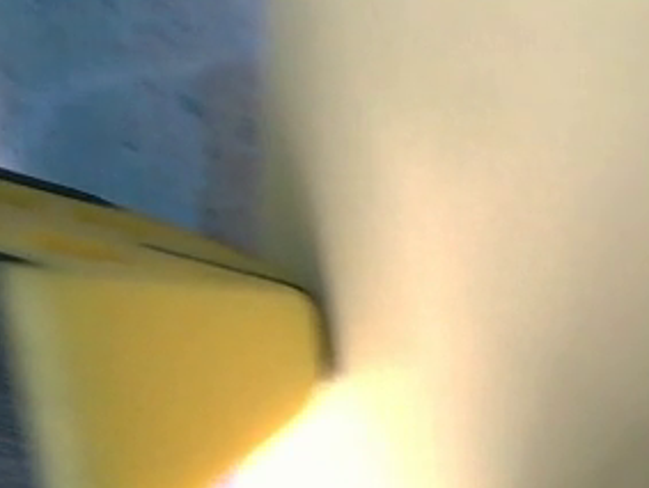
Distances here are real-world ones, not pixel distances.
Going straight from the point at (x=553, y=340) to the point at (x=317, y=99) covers 4.2 cm.
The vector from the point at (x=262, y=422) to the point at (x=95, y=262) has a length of 2.7 cm.
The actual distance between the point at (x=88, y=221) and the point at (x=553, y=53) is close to 6.3 cm.
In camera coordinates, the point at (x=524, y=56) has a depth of 8.5 cm.
